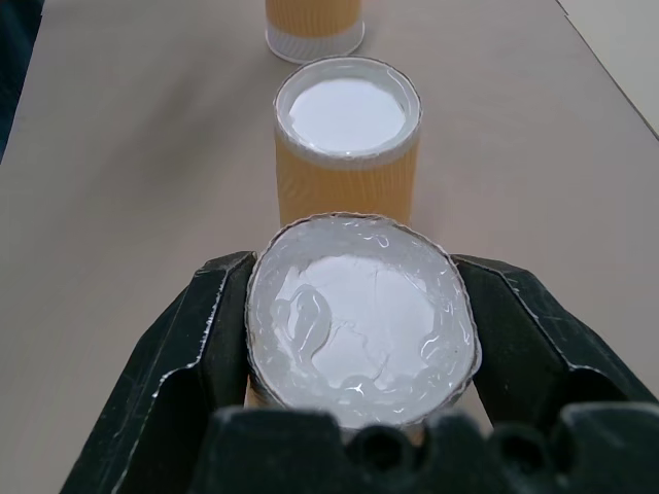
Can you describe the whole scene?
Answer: Round containers with tan sides and white tops stand in a line on a plain, light brownish surface. The dark jaws of a gripper are on either side of the nearest one, which has a glossy, uneven coating on top.
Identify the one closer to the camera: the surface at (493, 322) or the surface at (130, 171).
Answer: The surface at (493, 322).
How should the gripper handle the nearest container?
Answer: Grip its sides gently, keeping it level.
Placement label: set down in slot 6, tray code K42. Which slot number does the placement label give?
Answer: The label gives slot 6.
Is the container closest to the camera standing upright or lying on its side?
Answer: It is standing upright.
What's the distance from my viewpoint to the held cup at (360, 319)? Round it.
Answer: That's 9 centimeters.
